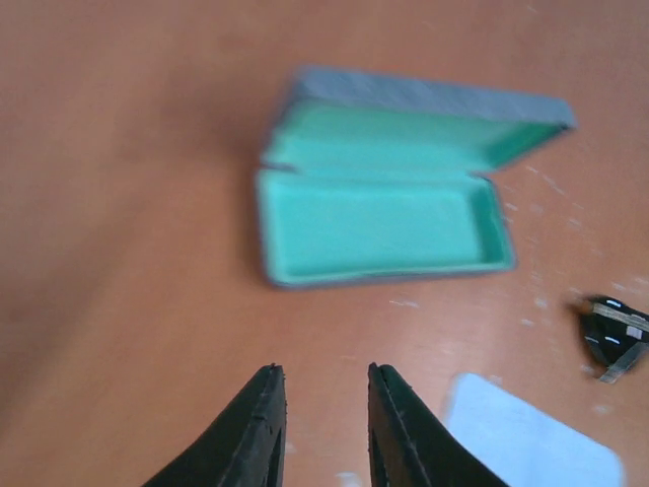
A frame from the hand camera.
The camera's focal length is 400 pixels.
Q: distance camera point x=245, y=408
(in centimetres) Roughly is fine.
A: Around 7 centimetres.
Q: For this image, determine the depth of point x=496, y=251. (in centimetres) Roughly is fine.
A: Close to 26 centimetres.
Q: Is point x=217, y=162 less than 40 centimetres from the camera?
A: Yes.
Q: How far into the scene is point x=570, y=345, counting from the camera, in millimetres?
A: Roughly 269 millimetres from the viewpoint.
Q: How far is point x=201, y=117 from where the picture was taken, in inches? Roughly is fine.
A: It's roughly 9 inches from the lens.
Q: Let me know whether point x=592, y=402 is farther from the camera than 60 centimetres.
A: No.
